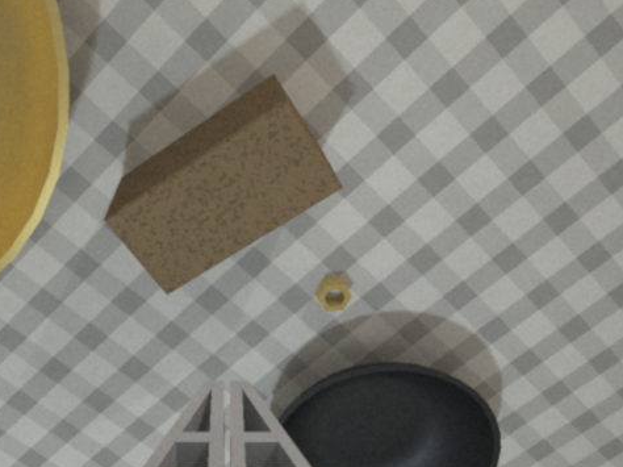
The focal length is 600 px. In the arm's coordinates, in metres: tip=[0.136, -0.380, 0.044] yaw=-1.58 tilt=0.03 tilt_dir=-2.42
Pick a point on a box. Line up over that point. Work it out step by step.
Box: pixel (221, 187)
Spot straight below the gripper: (221, 196)
Error right in the image ~ 0.000 m
Error up in the image ~ 0.003 m
Image right, in the arm's axes = (cos(yaw), sin(yaw)) = (cos(-1.58), sin(-1.58)) = (-0.009, -1.000)
Image up, in the arm's axes = (-sin(yaw), cos(yaw)) = (1.000, -0.009)
Move = error right * image right + error up * image up = 0.000 * (-0.009, -1.000) + 0.003 * (1.000, -0.009) = (0.003, 0.000) m
Goal = tip + move = (0.136, -0.380) + (0.003, 0.000) = (0.139, -0.380) m
Distance to move = sqrt(0.003**2 + 0.000**2) = 0.003 m
Lined up already (within 0.02 m)? 0.003 < 0.02, so yes
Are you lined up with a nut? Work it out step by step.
Nut: pixel (334, 301)
Spot straight below the gripper: (221, 196)
Error right in the image ~ 0.050 m
Error up in the image ~ -0.066 m
Image right, in the arm's axes = (cos(yaw), sin(yaw)) = (cos(-1.58), sin(-1.58)) = (-0.009, -1.000)
Image up, in the arm's axes = (-sin(yaw), cos(yaw)) = (1.000, -0.009)
Move = error right * image right + error up * image up = 0.050 * (-0.009, -1.000) + (-0.066) * (1.000, -0.009) = (-0.066, -0.049) m
Goal = tip + move = (0.136, -0.380) + (-0.066, -0.049) = (0.070, -0.429) m
Distance to move = sqrt((-0.066)**2 + (-0.049)**2) = 0.082 m
Lined up (within 0.02 m)? 0.082 >= 0.02, so no
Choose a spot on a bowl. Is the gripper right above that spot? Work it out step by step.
Bowl: pixel (396, 445)
Spot straight below the gripper: (221, 196)
Error right in the image ~ 0.085 m
Error up in the image ~ -0.146 m
Image right, in the arm's axes = (cos(yaw), sin(yaw)) = (cos(-1.58), sin(-1.58)) = (-0.009, -1.000)
Image up, in the arm's axes = (-sin(yaw), cos(yaw)) = (1.000, -0.009)
Move = error right * image right + error up * image up = 0.085 * (-0.009, -1.000) + (-0.146) * (1.000, -0.009) = (-0.147, -0.084) m
Goal = tip + move = (0.136, -0.380) + (-0.147, -0.084) = (-0.011, -0.464) m
Distance to move = sqrt((-0.147)**2 + (-0.084)**2) = 0.169 m
Lined up (within 0.02 m)? 0.169 >= 0.02, so no
